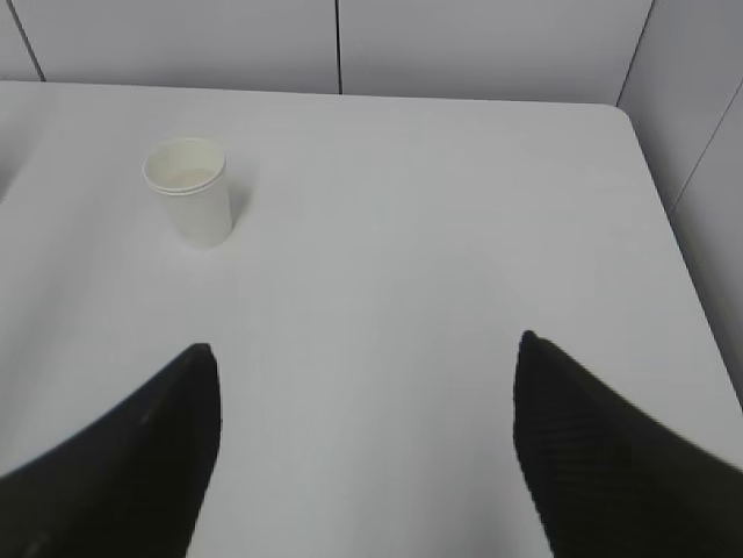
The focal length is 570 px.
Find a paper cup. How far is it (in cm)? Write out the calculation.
Pixel: (184, 169)
Opposite edges: (169, 142), (228, 235)
Apparent size = √((228 − 169)² + (235 − 142)²) = 110 px
True size ≈ 10.3 cm
Depth = focal length × true size / apparent size = 570 × 10.3 / 110 = 53.4 cm
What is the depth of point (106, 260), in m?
0.56
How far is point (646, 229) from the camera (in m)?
0.58
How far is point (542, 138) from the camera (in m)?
0.68
